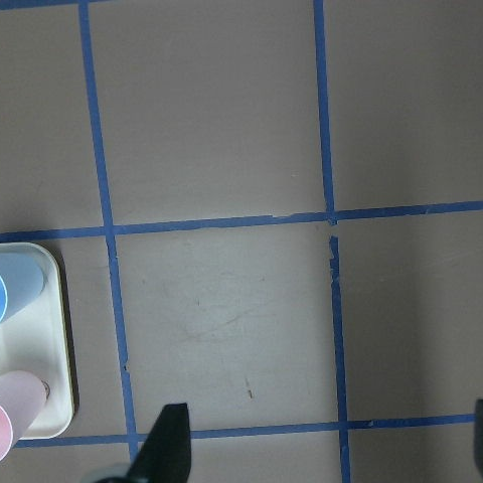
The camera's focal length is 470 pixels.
Compared with the jaws, is the cup at (5, 405) on the left or the right?
left
What is the distance between the camera and the cup at (5, 405)? No need to be exact.
448 millimetres
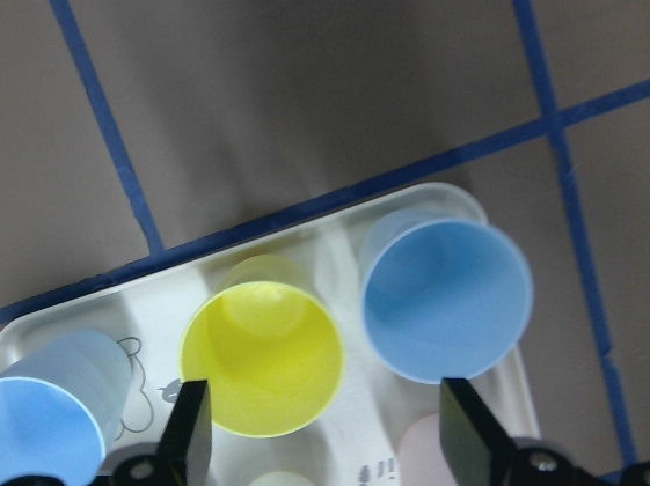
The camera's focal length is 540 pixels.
Compared with the jaws, is the IKEA cup at (447, 294) on the left or the right?
right
What is the distance between the camera and the IKEA cup at (447, 294)? No need to be exact.
299 millimetres
